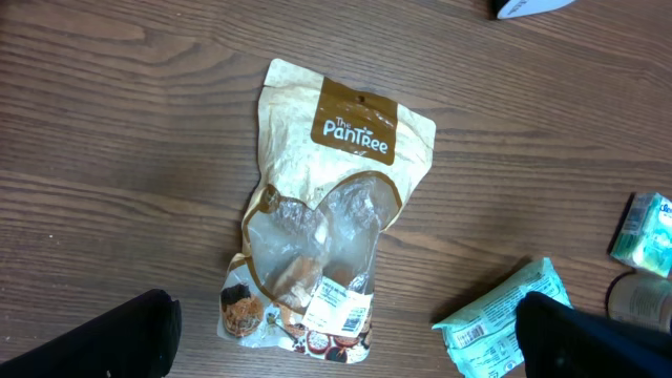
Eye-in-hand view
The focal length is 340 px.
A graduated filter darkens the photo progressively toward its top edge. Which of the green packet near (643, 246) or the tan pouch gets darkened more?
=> The tan pouch
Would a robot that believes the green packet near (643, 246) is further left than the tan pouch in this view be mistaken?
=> Yes
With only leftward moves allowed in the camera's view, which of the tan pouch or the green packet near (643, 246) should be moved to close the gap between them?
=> The green packet
